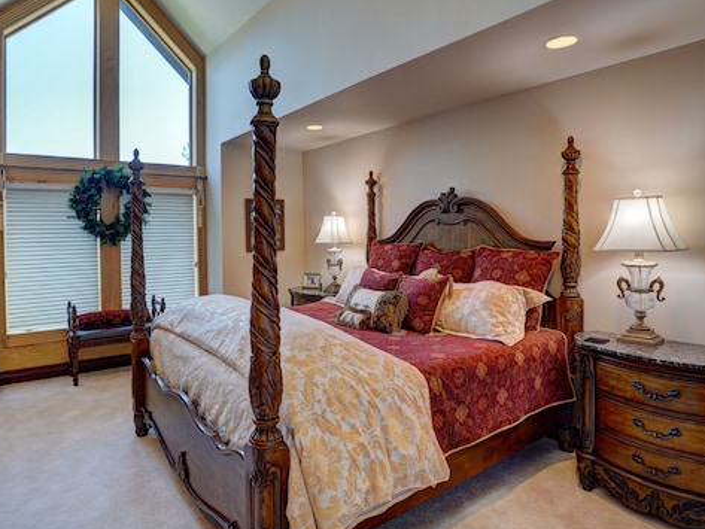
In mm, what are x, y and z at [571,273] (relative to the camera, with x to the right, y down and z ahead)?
(1403, 50, 3091)

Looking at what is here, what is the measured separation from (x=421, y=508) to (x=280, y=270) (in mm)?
3468

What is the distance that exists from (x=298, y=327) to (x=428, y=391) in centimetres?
70

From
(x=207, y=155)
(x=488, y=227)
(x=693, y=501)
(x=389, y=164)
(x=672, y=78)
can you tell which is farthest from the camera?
(x=207, y=155)

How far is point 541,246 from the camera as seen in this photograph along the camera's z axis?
3301mm

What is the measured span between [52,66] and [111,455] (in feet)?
12.8

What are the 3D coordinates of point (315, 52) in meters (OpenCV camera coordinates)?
(-0.30, -1.65, 3.43)

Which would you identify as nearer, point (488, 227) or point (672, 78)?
point (672, 78)

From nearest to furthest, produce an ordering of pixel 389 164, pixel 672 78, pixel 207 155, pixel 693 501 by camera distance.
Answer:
1. pixel 693 501
2. pixel 672 78
3. pixel 389 164
4. pixel 207 155

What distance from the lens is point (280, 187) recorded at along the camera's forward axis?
5.34 m

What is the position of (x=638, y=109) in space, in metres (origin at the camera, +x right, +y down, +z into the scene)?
(1.71, -0.94, 2.86)

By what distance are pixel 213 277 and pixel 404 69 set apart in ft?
10.9

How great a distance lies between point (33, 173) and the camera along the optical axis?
4.18 meters

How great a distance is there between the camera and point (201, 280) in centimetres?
530

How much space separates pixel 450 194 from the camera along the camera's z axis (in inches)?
148

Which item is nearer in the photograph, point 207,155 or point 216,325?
point 216,325

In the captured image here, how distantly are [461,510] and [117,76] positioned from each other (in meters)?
5.02

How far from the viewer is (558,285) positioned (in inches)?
129

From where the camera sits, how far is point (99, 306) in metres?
4.65

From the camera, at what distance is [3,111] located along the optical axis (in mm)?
4041

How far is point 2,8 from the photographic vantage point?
13.0ft

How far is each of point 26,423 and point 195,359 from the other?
1957mm

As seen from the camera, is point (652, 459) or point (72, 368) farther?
point (72, 368)
